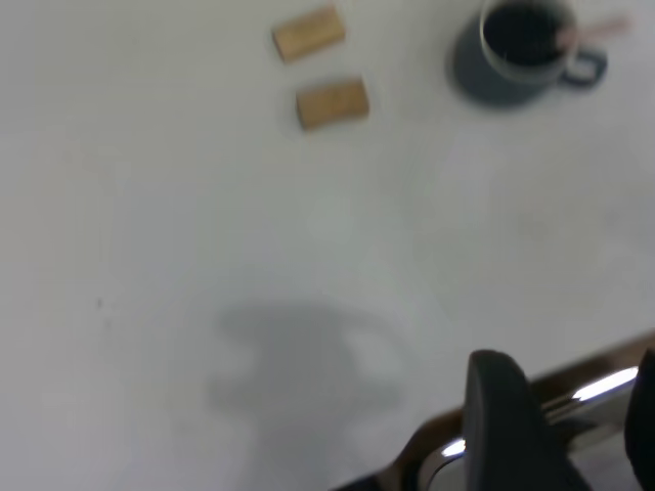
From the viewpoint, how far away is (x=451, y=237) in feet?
1.943

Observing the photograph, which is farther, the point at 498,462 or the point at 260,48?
the point at 260,48

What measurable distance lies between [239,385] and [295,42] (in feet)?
1.074

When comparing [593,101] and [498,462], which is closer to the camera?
[498,462]

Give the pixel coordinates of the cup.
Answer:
(513, 78)

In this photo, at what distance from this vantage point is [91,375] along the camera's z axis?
1.880 ft

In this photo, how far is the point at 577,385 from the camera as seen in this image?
1.894ft

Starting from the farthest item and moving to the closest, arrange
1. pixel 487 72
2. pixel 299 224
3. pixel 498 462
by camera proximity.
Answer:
1. pixel 299 224
2. pixel 487 72
3. pixel 498 462

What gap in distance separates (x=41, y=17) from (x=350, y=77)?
30.3 centimetres

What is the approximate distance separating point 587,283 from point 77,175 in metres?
0.489

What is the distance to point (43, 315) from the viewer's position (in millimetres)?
579

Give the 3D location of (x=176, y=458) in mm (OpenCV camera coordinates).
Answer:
(-141, 185, 566)

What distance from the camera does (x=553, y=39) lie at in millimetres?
534

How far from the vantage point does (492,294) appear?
23.10 inches

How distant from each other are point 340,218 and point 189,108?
179 mm

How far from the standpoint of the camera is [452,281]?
587 millimetres

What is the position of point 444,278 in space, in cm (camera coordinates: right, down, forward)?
(10.4, 2.4, 58.8)

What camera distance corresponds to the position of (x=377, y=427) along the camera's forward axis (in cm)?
57.1

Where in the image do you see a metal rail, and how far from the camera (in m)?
(605, 383), 0.569 m
